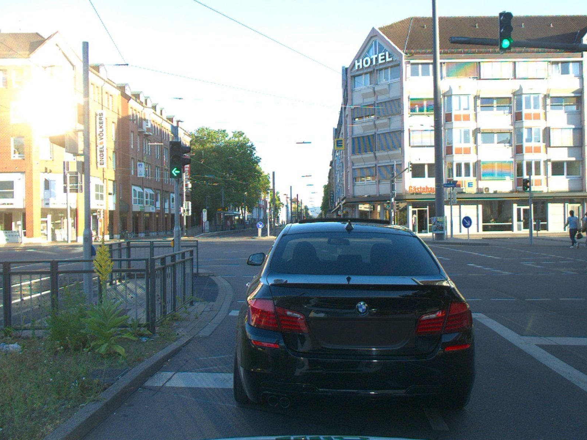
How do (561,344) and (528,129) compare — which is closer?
(561,344)

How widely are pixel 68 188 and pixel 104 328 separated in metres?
53.3

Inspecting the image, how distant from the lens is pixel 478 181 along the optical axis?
56918 millimetres

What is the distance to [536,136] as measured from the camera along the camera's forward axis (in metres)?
59.6

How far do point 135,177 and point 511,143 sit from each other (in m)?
45.9

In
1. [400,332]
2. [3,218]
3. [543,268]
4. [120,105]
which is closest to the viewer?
[400,332]

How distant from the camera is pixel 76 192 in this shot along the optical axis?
185ft

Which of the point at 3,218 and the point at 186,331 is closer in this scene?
the point at 186,331

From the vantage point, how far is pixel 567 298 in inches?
449

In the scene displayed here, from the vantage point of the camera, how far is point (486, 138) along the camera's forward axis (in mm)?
62530

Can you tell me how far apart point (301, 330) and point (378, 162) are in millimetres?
55746

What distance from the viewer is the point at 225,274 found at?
641 inches

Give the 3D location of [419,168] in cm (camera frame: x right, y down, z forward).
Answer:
(1348, -524, 6320)

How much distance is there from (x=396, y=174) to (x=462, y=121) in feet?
25.8

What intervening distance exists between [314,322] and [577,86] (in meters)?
60.7

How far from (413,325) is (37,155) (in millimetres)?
59007

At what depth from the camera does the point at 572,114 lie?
57260 mm

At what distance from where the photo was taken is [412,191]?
56.1m

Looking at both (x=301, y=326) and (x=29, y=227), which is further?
(x=29, y=227)

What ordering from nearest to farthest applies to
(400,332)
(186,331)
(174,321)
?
(400,332) < (186,331) < (174,321)

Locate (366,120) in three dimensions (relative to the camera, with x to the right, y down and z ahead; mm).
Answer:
(7392, -9593, 59805)

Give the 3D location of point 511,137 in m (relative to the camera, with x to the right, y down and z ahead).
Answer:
(21.04, -7.56, 57.11)

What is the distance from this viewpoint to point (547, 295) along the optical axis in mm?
11799
